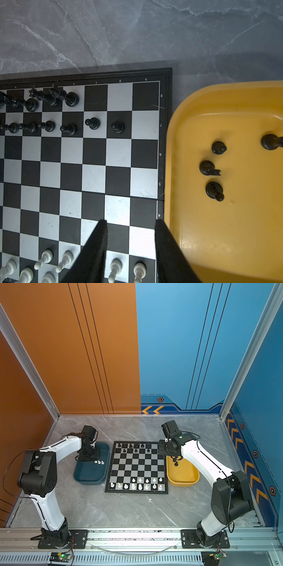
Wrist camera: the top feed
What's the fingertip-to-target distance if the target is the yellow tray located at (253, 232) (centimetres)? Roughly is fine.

19 centimetres

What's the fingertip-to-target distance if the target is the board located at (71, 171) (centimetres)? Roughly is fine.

16 centimetres

